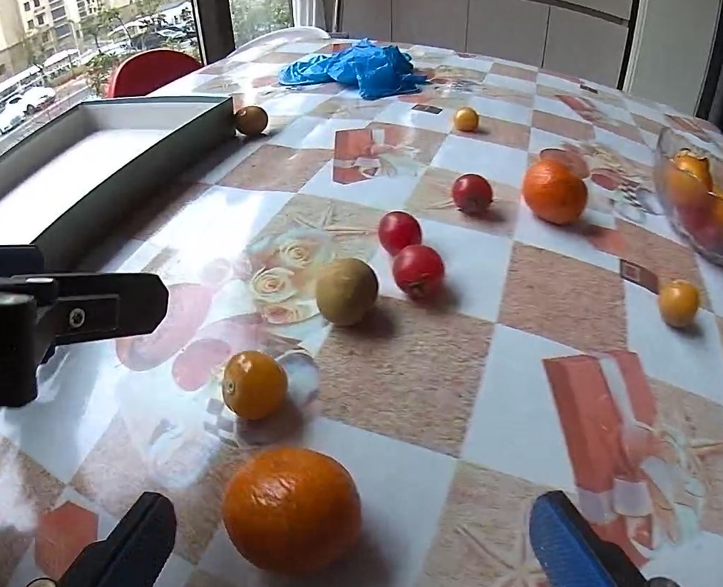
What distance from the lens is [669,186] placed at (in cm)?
23.1

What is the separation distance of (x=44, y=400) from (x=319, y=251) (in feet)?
0.489

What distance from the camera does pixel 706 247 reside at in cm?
22.1

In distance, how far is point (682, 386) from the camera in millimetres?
155

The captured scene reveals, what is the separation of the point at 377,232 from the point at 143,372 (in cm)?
13.3

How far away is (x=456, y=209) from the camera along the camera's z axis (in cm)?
24.6

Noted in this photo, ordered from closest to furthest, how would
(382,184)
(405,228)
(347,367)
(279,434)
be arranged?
(279,434)
(347,367)
(405,228)
(382,184)

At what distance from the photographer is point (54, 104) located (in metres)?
2.724

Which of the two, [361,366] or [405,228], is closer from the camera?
[361,366]

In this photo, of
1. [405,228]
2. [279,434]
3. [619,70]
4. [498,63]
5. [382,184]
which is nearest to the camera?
[279,434]

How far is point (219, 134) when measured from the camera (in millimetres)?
319

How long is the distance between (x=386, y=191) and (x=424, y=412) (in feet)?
0.498

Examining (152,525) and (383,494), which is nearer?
(152,525)

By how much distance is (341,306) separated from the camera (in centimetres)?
16.7

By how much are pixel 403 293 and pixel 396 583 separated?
0.399 ft

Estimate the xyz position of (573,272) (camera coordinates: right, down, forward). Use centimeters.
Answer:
(10.8, -1.4, 20.6)

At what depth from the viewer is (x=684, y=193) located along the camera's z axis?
217mm

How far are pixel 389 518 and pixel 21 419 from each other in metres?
0.162

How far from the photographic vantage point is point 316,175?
0.276 meters

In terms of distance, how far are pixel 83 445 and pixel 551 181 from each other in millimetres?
256

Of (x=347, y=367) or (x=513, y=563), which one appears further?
(x=347, y=367)

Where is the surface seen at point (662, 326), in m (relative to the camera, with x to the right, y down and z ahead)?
(0.150, 0.009, 0.181)

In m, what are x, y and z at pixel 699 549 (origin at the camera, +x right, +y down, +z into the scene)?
(0.124, 0.084, 0.102)
